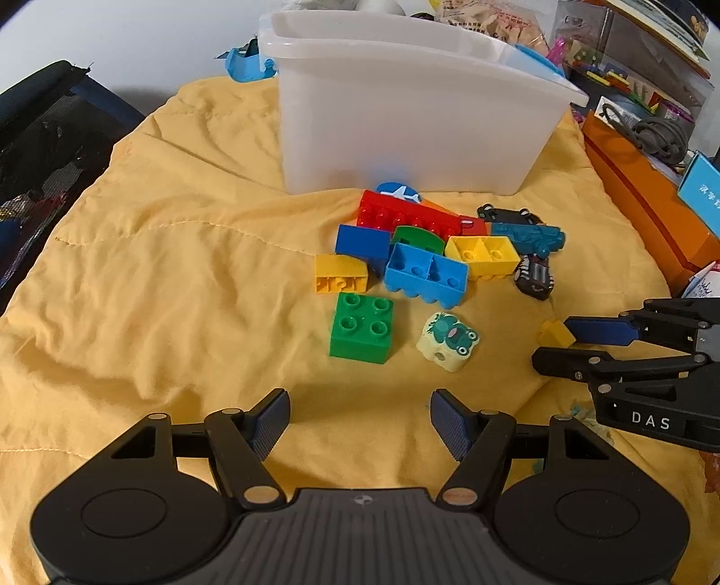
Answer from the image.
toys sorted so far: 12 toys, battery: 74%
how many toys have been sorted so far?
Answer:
12 toys have been sorted so far.
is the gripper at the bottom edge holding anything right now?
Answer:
no, its jaws are open and empty.
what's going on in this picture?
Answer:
a gripper is reaching over a yellow cloth with colorful toy bricks and a few small toys on it, in front of a big whitish bin, with another gripper coming in from the right.
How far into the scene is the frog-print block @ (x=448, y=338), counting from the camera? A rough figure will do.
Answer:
173 millimeters
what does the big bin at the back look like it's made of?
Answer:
whitish plastic
